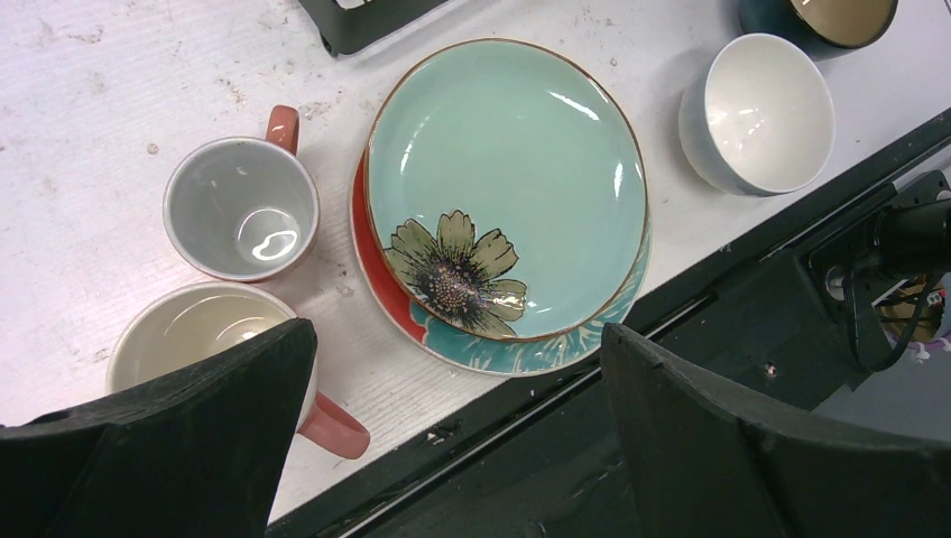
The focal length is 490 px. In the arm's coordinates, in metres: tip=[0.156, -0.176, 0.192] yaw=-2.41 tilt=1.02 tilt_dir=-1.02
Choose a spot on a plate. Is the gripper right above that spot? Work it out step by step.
Plate: pixel (506, 189)
Where the gripper would land: (390, 329)
Error right in the picture ≈ 0.074 m
Error up in the picture ≈ 0.096 m
Picture right, in the arm's axes = (cos(yaw), sin(yaw)) = (cos(-2.41), sin(-2.41)) = (-0.744, -0.668)
Picture up, in the arm's axes = (-sin(yaw), cos(yaw)) = (0.668, -0.744)
Move = error right · picture right + error up · picture up = 0.074 · (-0.744, -0.668) + 0.096 · (0.668, -0.744) = (0.009, -0.121) m
Goal = tip + move = (0.156, -0.176) + (0.009, -0.121) = (0.165, -0.297) m
Distance to move = √(0.009² + (-0.121)²) = 0.121 m
Lined up (within 0.02 m)? 0.121 ≥ 0.02, so no
